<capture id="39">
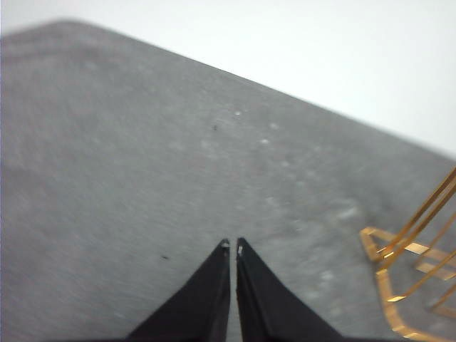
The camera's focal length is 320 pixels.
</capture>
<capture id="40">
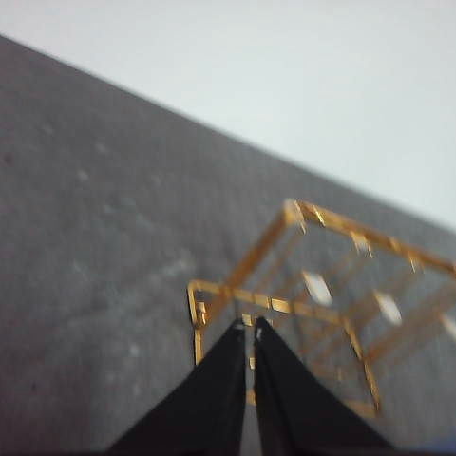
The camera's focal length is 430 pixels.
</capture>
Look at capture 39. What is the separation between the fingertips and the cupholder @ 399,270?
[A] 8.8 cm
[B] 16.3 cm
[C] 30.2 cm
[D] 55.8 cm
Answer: C
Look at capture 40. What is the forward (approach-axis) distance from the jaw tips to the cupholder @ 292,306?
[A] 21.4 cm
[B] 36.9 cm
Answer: B
